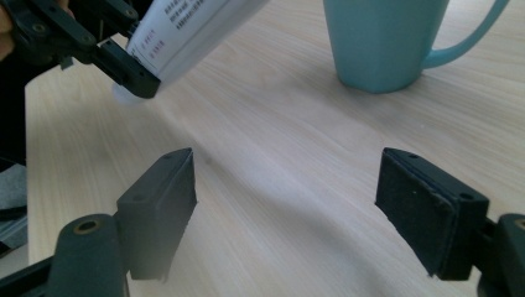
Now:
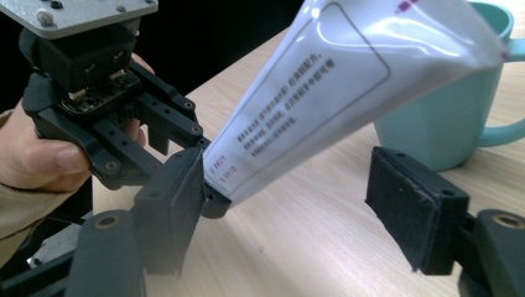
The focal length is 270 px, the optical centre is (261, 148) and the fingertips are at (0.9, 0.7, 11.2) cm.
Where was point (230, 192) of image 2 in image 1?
[160, 70]
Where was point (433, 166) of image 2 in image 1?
[382, 86]
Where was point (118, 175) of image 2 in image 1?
[47, 40]
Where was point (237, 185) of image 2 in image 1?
[165, 62]
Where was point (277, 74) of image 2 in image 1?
out of view
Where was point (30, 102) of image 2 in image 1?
out of view
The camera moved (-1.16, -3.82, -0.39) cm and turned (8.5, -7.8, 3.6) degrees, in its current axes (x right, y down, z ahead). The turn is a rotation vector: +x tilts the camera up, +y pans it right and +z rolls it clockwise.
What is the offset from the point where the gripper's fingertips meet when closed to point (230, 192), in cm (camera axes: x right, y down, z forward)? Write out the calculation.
Match in image 1: (160, 70)
Lens distortion: small
Corrected for the turn = (160, 70) rotated by (-8.5, 7.8, -3.6) degrees = (199, 119)
Disparity in y = 119 - 192 = -73 px
Pixels from centre = 119 - 148 = -29 px
Depth = (focal length · move down - pixels from centre · move ahead) / disparity = (270 · (-3.82) - (-29) · (-0.39)) / (-73) = (-1031.4 - 11.31) / (-73) = -1042.71 / (-73) = 14.3 cm
Right of the camera = (x - centre x) · depth / focal length = (230 - 261) · 14.3 / 270 = -1.6 cm
Down from the camera = (y - centre y) · depth / focal length = (192 - 148) · 14.3 / 270 = 2.3 cm
Offset = (right, down, depth) - fingertips = (-1.6, 2.3, 14.3) - (0.9, 0.7, 11.2) = (-2.5, 1.6, 3.1) cm
Between the fingers? no
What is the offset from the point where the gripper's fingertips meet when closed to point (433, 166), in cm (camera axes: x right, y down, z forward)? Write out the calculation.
Match in image 1: (382, 86)
Lens distortion: small
Corrected for the turn = (382, 86) rotated by (-8.5, 7.8, -3.6) degrees = (422, 115)
Disparity in y = 115 - 166 = -51 px
Pixels from centre = 115 - 148 = -33 px
Depth = (focal length · move down - pixels from centre · move ahead) / disparity = (270 · (-3.82) - (-33) · (-0.39)) / (-51) = (-1031.4 - 12.87) / (-51) = -1044.27 / (-51) = 20.5 cm
Right of the camera = (x - centre x) · depth / focal length = (433 - 261) · 20.5 / 270 = 13.1 cm
Down from the camera = (y - centre y) · depth / focal length = (166 - 148) · 20.5 / 270 = 1.4 cm
Offset = (right, down, depth) - fingertips = (13.1, 1.4, 20.5) - (0.9, 0.7, 11.2) = (12.2, 0.7, 9.3) cm
Between the fingers? no
